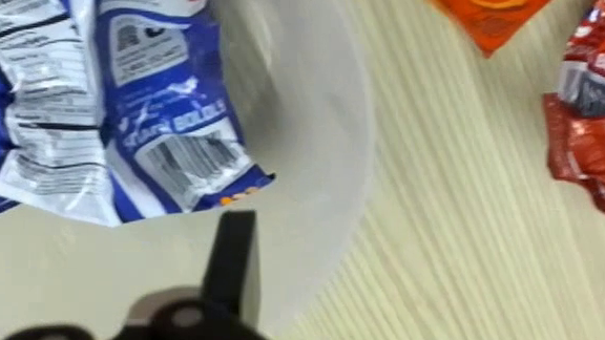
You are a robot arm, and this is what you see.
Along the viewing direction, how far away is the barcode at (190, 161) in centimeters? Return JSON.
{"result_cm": 30.9}

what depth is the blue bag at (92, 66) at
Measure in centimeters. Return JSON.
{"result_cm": 26.8}

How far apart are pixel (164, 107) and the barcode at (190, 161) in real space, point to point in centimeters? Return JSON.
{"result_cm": 2.6}

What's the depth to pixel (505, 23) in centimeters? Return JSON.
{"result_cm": 27.8}

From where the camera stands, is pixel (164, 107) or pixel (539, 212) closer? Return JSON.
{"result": "pixel (164, 107)"}

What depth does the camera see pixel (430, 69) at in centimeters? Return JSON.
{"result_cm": 32.0}

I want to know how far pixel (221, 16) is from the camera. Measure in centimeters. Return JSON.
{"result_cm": 31.9}

